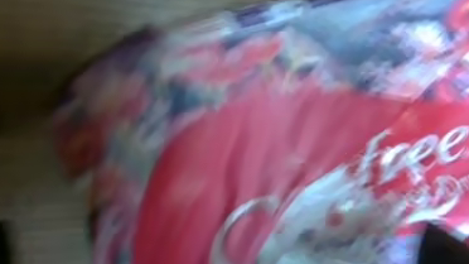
Query: Gripper vs the red pack at <330, 187> in the camera picture: move up or move down to point straight at it?
Result: up
Query: State the lateral offset of the red pack at <330, 187> with respect to the gripper tips.
Result: right: 3.0cm
Query: How far must the jaws travel forward to reach the level of the red pack at <330, 187>?
Result: 0.6cm
